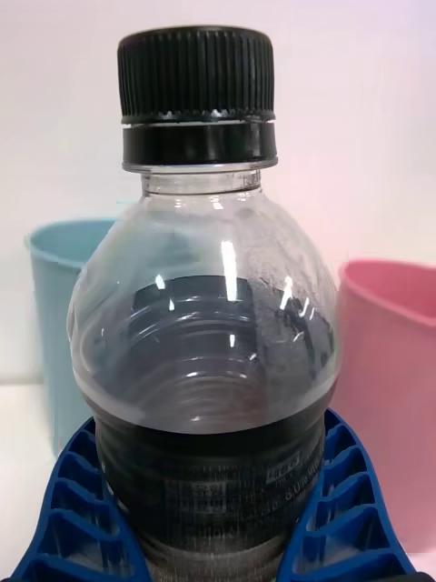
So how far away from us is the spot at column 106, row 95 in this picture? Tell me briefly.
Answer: From the lens, the spot at column 106, row 95 is about 35.9 cm away.
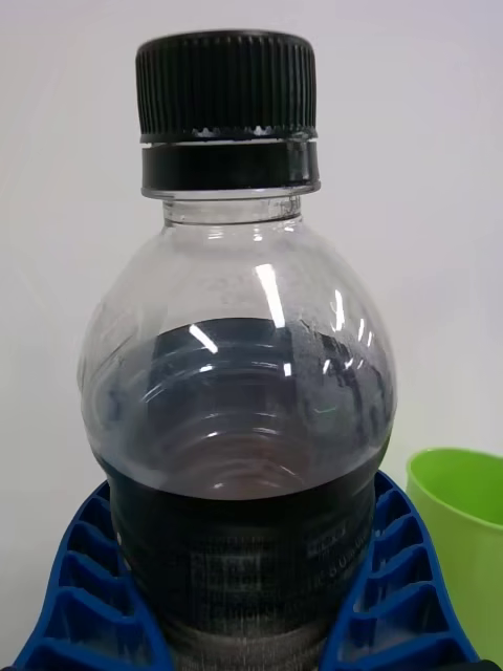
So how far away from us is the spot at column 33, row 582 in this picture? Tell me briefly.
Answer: From the lens, the spot at column 33, row 582 is about 33.2 cm away.
